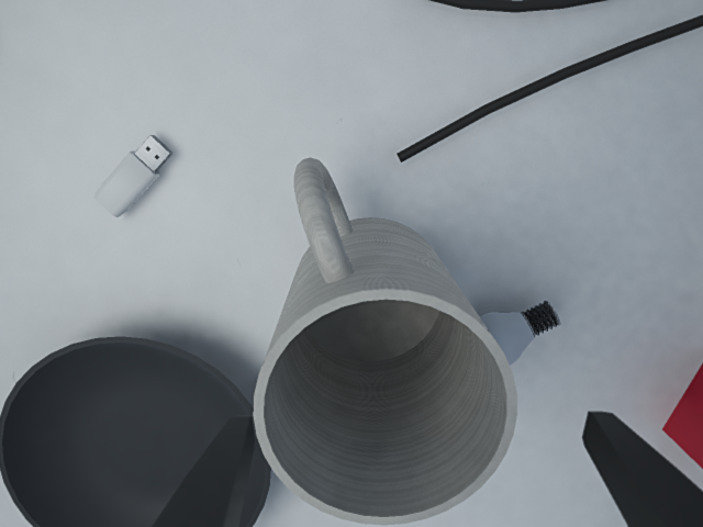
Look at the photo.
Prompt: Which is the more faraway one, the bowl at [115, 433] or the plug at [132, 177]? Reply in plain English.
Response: The bowl is farther.

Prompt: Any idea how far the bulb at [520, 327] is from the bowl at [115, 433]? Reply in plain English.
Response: About 21.7 centimetres.

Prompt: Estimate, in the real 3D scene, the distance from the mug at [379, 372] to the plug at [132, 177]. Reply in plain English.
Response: I get 14.9 centimetres.

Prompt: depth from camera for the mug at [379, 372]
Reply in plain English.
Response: Maybe 25.7 centimetres.

